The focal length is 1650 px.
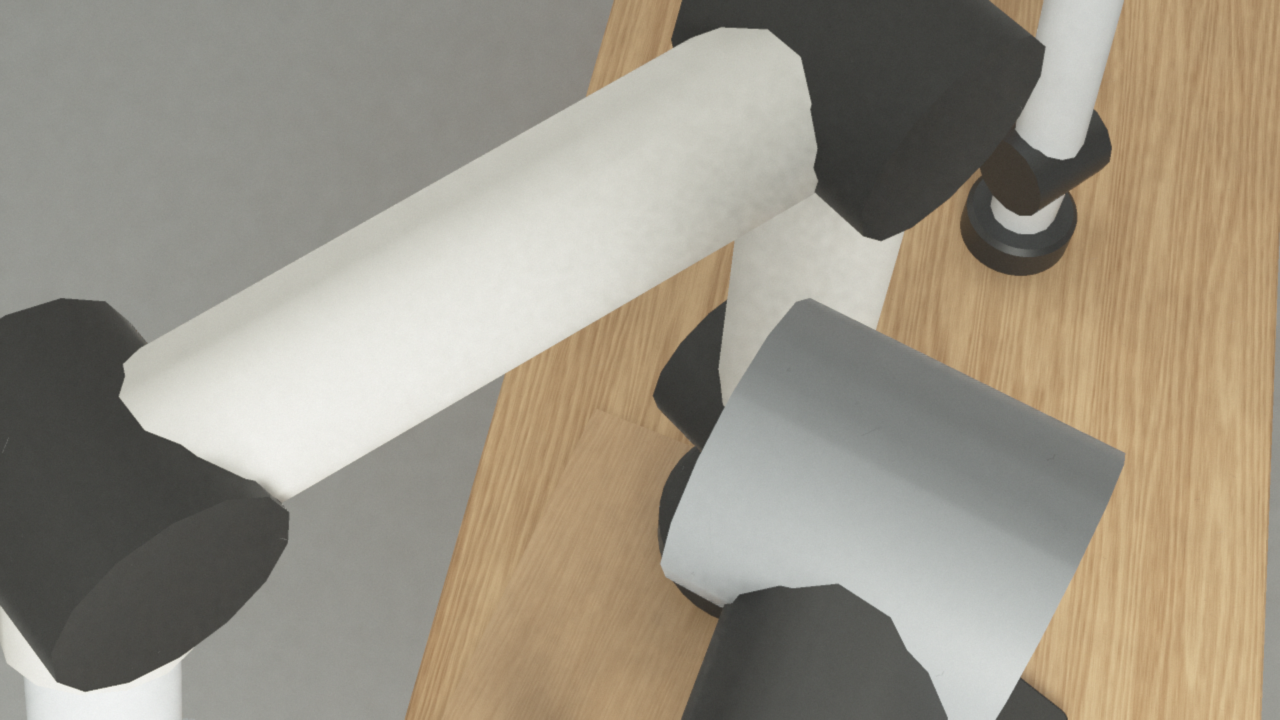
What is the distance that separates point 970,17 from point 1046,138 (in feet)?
1.703

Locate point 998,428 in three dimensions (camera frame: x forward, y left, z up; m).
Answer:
(0.472, -0.103, -0.020)

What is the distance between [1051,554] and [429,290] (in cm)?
27.1

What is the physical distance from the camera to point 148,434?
610mm

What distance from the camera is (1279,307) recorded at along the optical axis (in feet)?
7.200

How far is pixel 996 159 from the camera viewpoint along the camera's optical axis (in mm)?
1166

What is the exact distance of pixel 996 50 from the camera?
0.624 meters

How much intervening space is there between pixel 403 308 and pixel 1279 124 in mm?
935

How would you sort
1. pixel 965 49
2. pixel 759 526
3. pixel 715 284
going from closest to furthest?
pixel 759 526, pixel 965 49, pixel 715 284

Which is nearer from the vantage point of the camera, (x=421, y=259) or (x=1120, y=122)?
(x=421, y=259)

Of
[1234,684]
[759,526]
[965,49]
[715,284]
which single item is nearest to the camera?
[759,526]

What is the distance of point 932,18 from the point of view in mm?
629

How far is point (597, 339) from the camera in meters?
1.214

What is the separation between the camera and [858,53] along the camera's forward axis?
0.630 m

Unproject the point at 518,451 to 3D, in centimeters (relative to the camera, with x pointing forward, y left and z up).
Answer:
(117.0, 8.6, -6.5)

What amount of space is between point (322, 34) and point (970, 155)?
72.26 inches

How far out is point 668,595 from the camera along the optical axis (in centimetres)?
111.8

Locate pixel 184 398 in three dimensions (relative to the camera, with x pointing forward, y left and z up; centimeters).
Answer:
(61.4, 16.9, -1.4)

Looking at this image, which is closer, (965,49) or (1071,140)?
(965,49)

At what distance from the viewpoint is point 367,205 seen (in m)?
2.245

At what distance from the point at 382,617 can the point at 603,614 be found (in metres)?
0.911

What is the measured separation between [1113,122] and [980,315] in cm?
21.8

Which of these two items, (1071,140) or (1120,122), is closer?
(1071,140)
